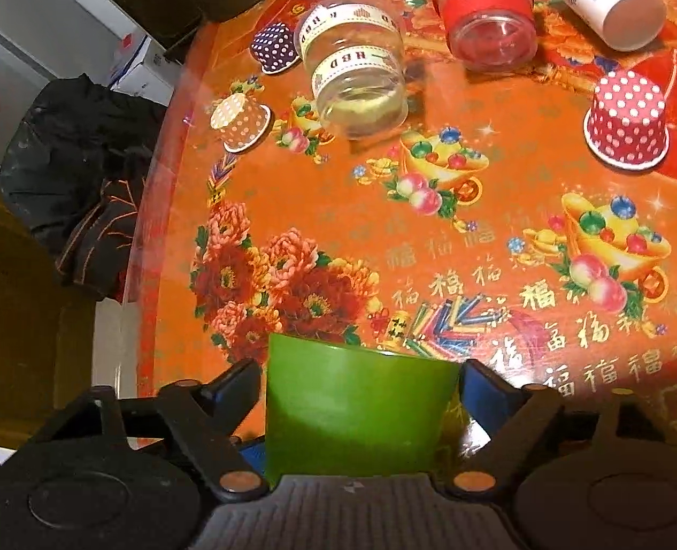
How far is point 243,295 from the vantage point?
245 mm

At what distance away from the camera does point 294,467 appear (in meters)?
0.108

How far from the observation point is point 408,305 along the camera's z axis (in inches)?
7.47

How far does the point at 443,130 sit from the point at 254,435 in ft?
0.668

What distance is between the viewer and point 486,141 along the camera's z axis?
19.8 cm

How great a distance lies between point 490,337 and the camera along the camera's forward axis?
0.165 m

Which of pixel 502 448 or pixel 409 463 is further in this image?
pixel 409 463

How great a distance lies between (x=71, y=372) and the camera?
4.522 ft

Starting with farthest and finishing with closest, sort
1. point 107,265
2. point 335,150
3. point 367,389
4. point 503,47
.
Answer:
1. point 107,265
2. point 335,150
3. point 503,47
4. point 367,389

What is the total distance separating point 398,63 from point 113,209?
876mm

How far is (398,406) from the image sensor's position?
0.102m

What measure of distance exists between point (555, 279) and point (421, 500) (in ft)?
0.454

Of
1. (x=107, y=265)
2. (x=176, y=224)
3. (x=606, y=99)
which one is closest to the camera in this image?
(x=606, y=99)

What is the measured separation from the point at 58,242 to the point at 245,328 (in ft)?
3.046

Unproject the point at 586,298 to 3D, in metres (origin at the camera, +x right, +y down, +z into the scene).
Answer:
(0.107, 0.011, 0.148)

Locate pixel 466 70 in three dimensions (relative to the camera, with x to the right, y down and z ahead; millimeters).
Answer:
(81, -131, 221)

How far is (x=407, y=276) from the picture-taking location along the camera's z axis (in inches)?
7.67

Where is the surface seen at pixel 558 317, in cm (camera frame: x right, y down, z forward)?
(9.4, 1.9, 15.2)

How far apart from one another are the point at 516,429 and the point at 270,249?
0.651ft

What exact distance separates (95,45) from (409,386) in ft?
5.574

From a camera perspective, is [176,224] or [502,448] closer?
[502,448]

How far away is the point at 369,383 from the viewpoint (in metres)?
0.101
